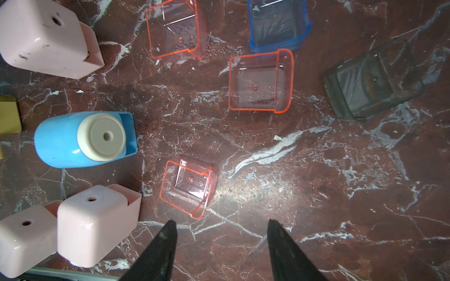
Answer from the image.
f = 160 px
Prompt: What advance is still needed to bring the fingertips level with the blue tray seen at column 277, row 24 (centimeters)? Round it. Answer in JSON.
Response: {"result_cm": 15}

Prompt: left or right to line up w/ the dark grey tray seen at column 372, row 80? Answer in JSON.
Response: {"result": "right"}

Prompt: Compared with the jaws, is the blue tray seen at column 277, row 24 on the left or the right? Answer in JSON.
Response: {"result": "right"}

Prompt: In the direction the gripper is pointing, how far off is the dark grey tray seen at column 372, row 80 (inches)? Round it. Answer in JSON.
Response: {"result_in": 4}

